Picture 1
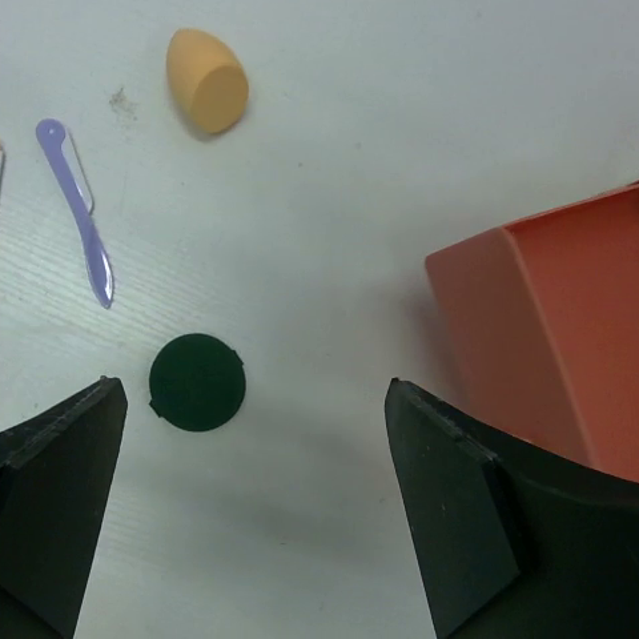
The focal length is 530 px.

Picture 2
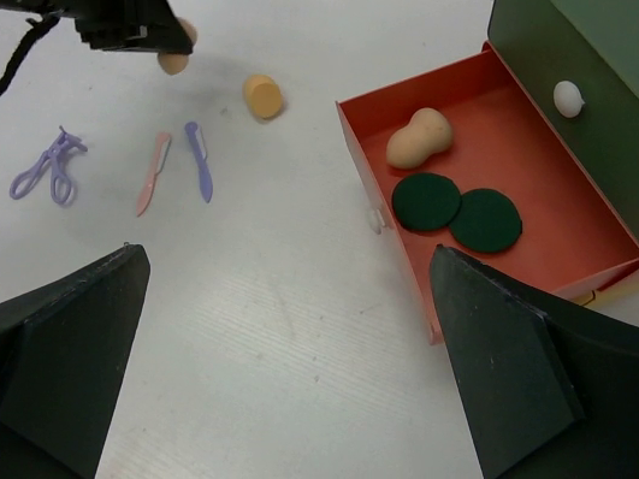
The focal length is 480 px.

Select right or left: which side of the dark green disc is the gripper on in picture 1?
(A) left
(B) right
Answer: (B)
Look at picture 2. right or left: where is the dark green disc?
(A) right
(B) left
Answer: (A)
